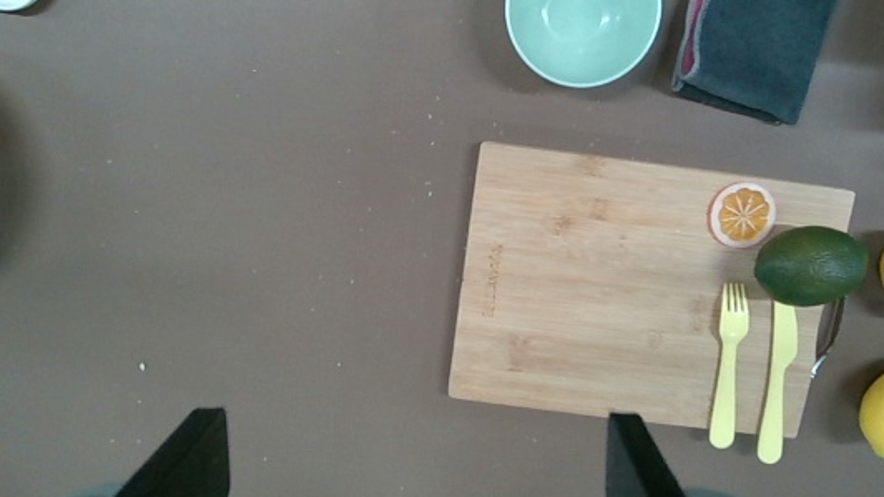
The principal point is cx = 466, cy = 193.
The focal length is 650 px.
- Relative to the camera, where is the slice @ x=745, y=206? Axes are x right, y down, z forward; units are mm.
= 241, 11, 552
